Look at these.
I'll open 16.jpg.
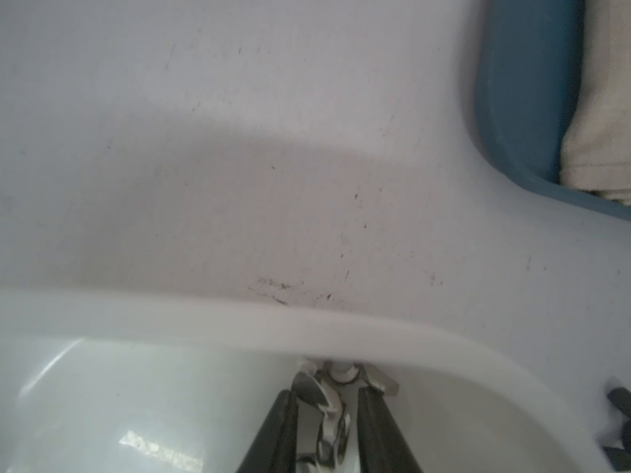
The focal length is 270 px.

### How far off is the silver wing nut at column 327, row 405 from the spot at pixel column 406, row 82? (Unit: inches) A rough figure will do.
5 inches or so.

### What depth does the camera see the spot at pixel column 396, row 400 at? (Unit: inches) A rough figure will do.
4 inches from the camera.

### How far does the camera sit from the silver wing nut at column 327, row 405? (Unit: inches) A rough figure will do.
Around 3 inches.

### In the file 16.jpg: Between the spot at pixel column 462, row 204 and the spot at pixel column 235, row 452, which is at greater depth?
the spot at pixel column 462, row 204

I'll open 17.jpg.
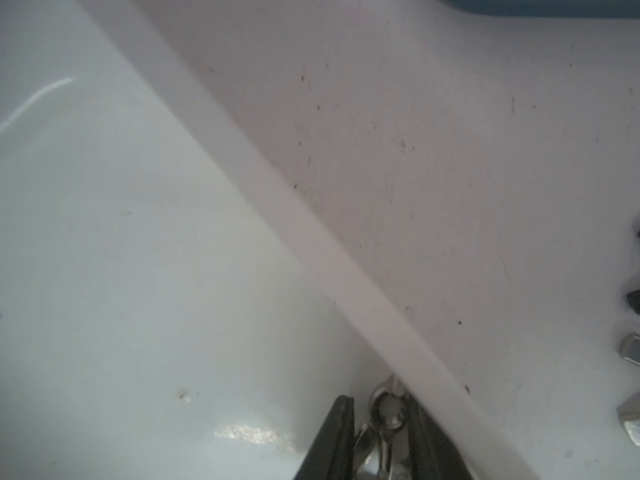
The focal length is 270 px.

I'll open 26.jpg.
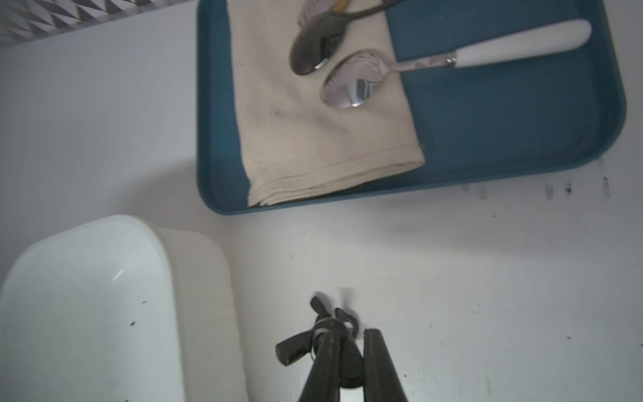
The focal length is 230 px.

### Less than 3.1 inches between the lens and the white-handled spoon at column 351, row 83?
no

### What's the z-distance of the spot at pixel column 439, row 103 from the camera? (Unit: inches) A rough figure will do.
I'd estimate 6 inches.

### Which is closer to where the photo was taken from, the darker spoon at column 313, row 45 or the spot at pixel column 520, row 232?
The spot at pixel column 520, row 232, by the look of it.

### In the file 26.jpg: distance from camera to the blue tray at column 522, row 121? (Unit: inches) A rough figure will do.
Estimated at 6 inches.

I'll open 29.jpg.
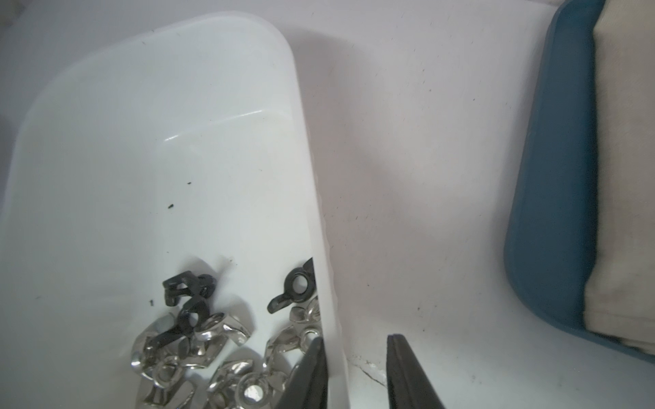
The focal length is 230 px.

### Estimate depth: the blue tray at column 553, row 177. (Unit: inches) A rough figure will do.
It's 6 inches away.

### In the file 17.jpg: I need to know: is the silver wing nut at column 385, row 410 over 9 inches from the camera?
no

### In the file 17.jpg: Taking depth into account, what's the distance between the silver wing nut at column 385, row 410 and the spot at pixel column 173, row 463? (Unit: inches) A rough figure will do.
That's roughly 3 inches.

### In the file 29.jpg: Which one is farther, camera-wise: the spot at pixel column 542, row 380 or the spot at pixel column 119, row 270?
The spot at pixel column 119, row 270, I'd say.

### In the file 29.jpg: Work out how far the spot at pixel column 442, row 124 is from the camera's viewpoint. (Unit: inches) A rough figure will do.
I'd say 7 inches.

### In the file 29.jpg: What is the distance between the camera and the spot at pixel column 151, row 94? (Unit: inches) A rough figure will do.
Roughly 6 inches.

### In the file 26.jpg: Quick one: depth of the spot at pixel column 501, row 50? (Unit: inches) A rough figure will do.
I'd say 6 inches.

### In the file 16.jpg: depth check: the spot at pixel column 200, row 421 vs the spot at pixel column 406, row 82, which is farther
The spot at pixel column 406, row 82 is the more distant one.

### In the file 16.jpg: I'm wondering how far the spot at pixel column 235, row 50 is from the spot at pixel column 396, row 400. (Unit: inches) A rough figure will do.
approx 6 inches

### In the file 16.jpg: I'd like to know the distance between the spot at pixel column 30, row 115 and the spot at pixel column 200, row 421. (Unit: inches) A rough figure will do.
5 inches or so.

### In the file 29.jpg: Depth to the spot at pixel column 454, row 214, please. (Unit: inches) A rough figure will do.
Roughly 6 inches from the viewpoint.

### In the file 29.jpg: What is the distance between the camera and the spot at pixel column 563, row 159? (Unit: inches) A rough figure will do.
6 inches.

